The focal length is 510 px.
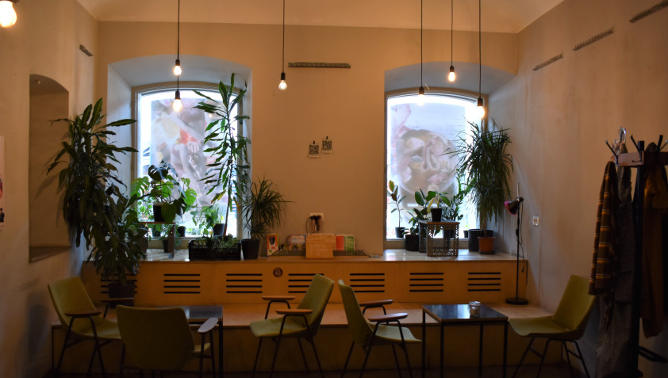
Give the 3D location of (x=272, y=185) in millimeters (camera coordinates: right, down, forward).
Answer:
(-764, -40, 6264)

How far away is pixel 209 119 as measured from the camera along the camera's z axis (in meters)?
7.06

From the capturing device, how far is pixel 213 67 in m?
6.56

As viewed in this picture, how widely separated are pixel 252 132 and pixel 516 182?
337 centimetres

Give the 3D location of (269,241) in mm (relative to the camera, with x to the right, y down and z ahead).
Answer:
(-782, 632, 6098)

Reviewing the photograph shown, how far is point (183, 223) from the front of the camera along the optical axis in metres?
7.00

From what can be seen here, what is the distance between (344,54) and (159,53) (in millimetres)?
2268

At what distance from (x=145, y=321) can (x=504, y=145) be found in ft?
16.3

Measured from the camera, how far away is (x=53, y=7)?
4865mm

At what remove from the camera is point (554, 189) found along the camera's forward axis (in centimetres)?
549

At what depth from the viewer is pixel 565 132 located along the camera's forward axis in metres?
5.30

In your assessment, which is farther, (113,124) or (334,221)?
(334,221)

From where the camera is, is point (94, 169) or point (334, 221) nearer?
point (94, 169)

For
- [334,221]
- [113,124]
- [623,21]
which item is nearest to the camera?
[623,21]

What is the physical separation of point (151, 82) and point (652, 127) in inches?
234

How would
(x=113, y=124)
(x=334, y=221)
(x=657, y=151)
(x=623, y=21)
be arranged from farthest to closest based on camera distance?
(x=334, y=221), (x=113, y=124), (x=623, y=21), (x=657, y=151)

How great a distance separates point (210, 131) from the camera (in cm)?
699

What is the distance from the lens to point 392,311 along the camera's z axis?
17.9ft

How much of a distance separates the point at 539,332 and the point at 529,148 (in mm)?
2421

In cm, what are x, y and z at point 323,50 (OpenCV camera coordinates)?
(-13, -174, 630)

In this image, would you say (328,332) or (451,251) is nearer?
(328,332)

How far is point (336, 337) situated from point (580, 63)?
12.0 feet

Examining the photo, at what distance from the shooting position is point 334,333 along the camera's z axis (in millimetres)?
5009
